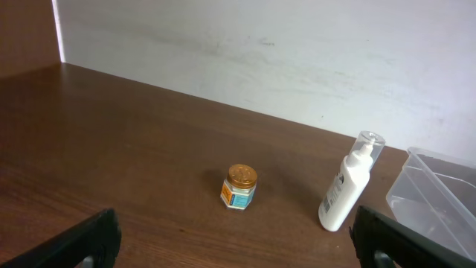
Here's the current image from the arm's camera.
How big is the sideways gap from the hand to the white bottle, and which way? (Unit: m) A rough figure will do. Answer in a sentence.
The TCP must translate sideways to align with the white bottle, by 0.13m right.
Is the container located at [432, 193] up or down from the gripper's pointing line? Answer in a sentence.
To aim directly at the container located at [432, 193], the end effector must shift, in its own frame, down.
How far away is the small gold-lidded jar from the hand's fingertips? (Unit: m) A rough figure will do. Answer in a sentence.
From the end effector fingertips to the small gold-lidded jar it is 0.21m.
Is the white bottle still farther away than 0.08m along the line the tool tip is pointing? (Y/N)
Y
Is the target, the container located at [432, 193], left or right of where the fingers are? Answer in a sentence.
Compared with the jaws, the container located at [432, 193] is off to the right.
